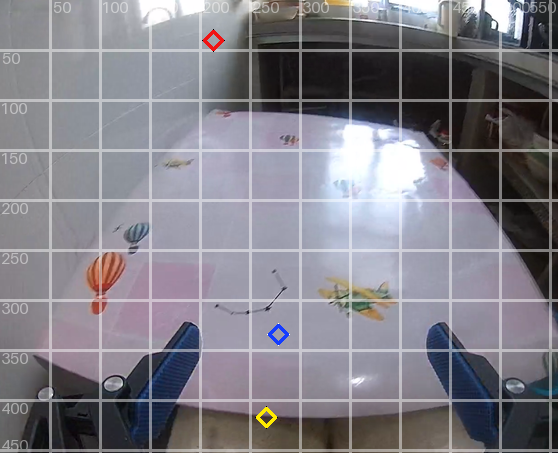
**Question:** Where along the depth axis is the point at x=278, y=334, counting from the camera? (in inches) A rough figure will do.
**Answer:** 9 inches.

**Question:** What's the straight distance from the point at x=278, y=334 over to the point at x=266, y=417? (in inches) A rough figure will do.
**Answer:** 3 inches.

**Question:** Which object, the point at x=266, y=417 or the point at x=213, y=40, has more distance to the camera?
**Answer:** The point at x=213, y=40.

